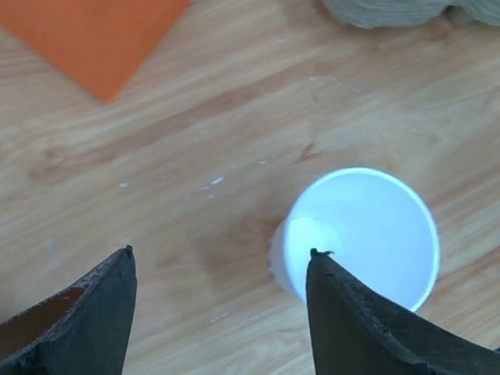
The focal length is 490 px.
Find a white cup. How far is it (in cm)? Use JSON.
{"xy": [361, 217], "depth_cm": 30.5}
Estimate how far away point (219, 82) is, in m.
0.38
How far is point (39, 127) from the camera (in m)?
0.36
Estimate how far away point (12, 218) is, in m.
0.35
